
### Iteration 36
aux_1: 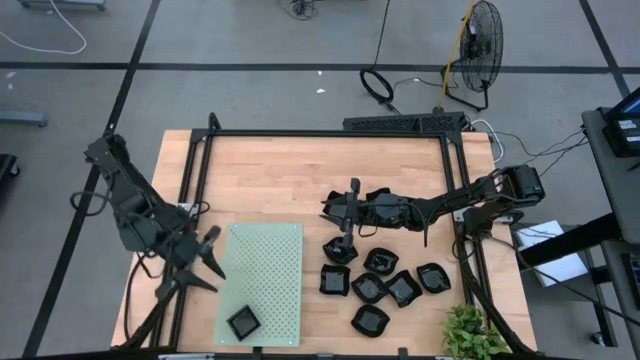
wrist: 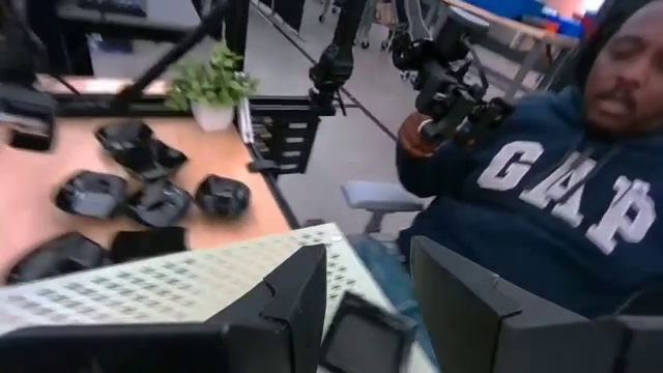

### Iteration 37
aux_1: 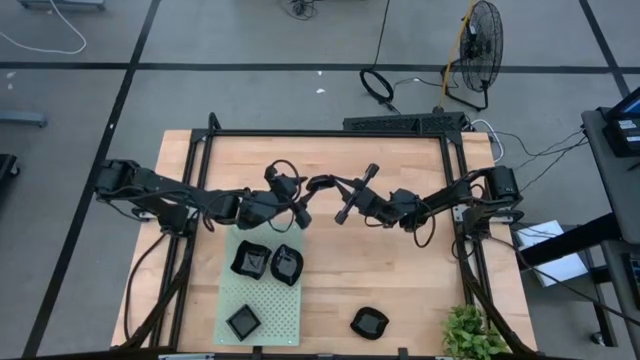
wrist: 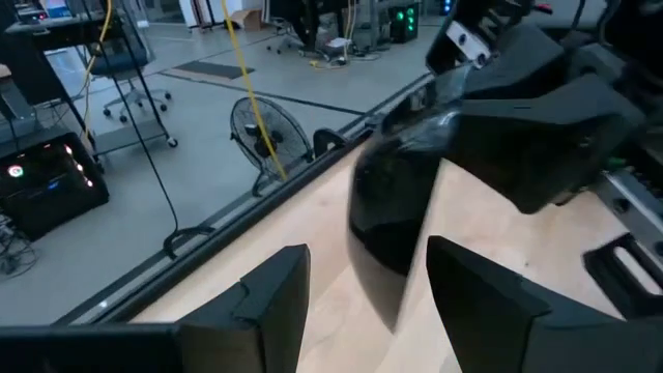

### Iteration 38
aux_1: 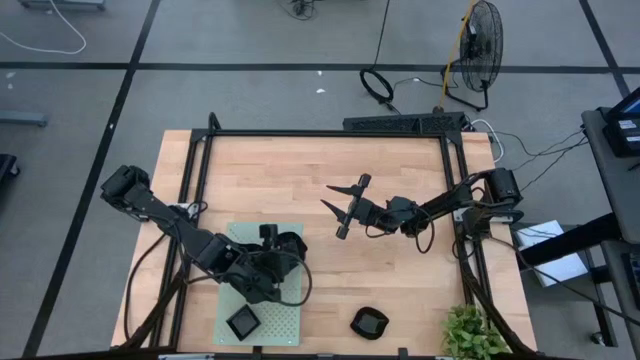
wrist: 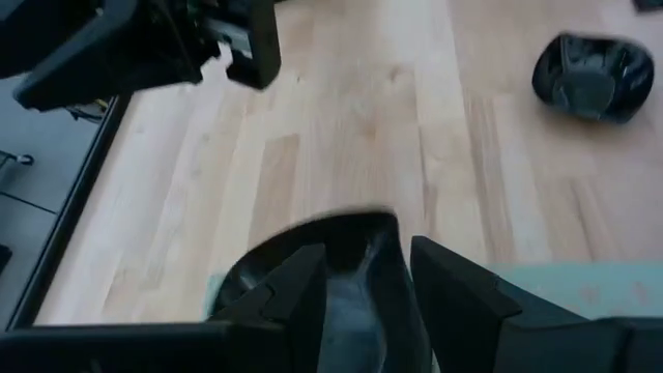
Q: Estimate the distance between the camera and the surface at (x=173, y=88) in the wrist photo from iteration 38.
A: Somewhere near 55.7 centimetres.
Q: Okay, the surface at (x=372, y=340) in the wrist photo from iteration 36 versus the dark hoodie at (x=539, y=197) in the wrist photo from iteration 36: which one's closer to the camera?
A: Should be the surface at (x=372, y=340) in the wrist photo from iteration 36.
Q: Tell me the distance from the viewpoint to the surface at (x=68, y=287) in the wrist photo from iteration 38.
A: Estimated at 42.9 centimetres.
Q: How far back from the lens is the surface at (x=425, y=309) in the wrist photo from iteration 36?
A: 9.3 centimetres or so.
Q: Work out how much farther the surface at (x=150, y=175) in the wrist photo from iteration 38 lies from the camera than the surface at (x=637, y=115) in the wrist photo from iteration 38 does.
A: by 19.1 centimetres
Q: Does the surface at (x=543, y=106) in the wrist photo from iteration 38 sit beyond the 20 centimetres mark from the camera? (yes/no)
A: yes
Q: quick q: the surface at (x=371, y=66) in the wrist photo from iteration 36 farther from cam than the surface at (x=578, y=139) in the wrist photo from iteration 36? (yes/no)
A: yes
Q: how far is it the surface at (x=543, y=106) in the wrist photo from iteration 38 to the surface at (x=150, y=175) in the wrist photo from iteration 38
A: Close to 49.0 centimetres.
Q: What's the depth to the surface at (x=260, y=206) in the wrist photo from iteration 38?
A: 38.0 centimetres.
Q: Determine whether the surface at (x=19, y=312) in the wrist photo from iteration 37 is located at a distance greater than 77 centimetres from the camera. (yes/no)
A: yes
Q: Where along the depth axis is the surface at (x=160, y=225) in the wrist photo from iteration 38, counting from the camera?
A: The depth is 42.3 centimetres.
